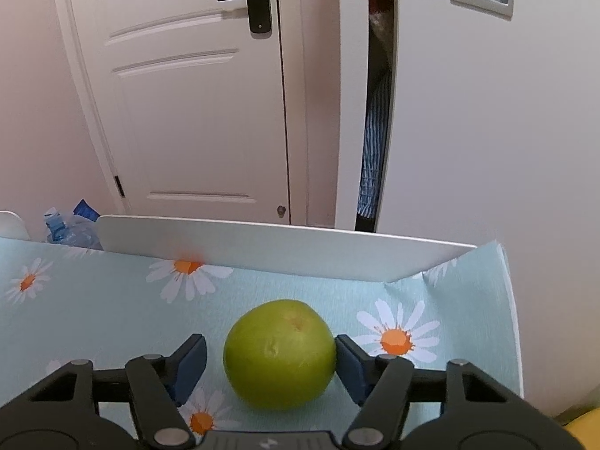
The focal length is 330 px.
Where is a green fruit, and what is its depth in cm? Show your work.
Position in the image: (278, 351)
Opposite edges: (256, 307), (303, 403)
Apparent size = sqrt((303 - 256)^2 + (403 - 307)^2) = 107 px
Real size ≈ 4.7 cm
Depth = focal length * real size / apparent size = 330 * 4.7 / 107 = 14.5 cm
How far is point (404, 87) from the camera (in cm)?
18.5
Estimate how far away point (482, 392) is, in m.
0.070
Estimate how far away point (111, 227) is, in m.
0.234
